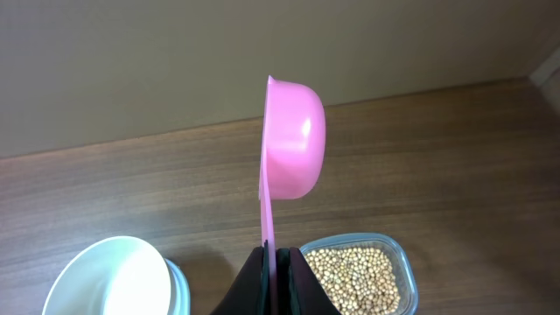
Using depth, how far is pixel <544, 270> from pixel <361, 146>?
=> 0.329 metres
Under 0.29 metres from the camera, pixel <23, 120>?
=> no
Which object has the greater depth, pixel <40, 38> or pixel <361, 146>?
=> pixel <361, 146>
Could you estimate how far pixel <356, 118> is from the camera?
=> 0.585 metres
